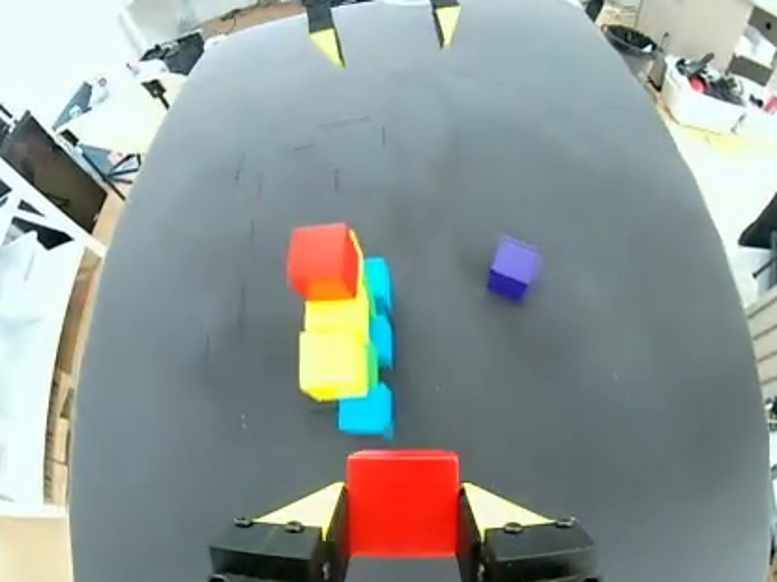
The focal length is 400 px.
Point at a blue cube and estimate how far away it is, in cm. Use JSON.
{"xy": [366, 416], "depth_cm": 25.3}
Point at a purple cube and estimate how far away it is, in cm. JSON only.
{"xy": [515, 264], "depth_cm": 27.5}
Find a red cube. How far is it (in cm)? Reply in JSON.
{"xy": [322, 257], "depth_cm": 19.1}
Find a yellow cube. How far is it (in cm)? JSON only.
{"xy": [332, 354], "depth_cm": 20.4}
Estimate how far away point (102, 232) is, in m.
1.475
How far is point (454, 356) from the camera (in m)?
0.290
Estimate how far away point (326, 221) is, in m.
0.343
